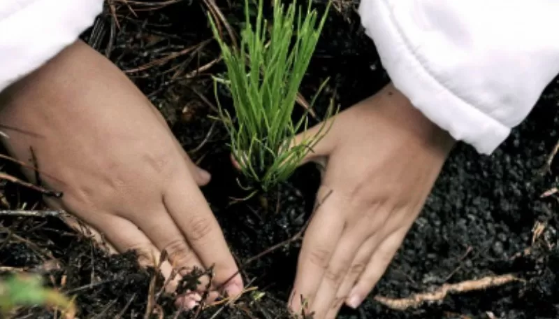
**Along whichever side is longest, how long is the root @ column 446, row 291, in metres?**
approx. 0.088 m

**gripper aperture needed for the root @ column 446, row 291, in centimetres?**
approx. 0.7 cm

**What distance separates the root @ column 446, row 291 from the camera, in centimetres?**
approx. 55.7 cm

